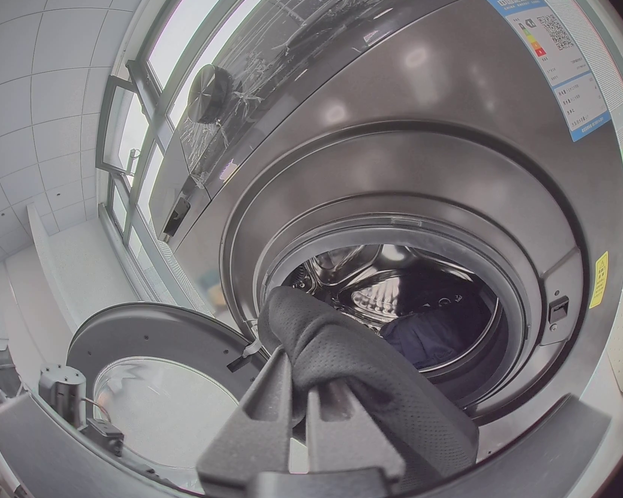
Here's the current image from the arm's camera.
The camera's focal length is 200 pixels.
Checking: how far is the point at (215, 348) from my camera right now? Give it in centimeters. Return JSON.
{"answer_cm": 26}

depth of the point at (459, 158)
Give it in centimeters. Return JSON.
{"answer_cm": 10}

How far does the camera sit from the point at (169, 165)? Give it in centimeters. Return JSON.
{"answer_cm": 22}

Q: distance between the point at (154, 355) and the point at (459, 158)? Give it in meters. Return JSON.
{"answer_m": 0.42}

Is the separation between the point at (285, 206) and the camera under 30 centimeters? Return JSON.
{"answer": true}

